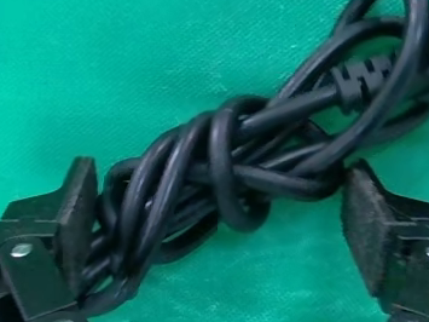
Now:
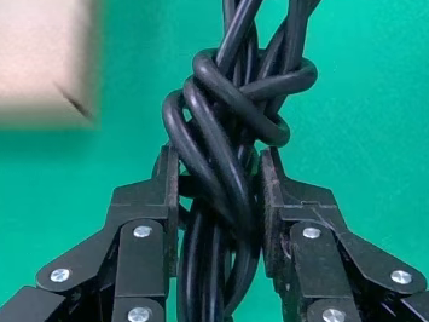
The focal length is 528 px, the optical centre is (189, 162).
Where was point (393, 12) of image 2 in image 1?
out of view
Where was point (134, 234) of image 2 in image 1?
on the gripper
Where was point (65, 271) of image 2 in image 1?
on the gripper
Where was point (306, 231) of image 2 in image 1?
on the gripper
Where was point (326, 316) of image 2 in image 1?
on the gripper
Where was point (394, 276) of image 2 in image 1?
on the gripper
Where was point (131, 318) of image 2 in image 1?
on the gripper
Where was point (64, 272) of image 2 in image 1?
on the gripper
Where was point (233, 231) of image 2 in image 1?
on the gripper
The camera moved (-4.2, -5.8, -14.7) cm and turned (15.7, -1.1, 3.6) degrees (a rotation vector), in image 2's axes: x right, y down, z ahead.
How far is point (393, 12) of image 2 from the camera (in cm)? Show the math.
In image 1: out of view, so can't triangulate
Depth ≈ 33.2 cm
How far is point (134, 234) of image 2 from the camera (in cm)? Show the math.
In image 1: it moves with the camera, so can't triangulate
Depth ≈ 11.6 cm
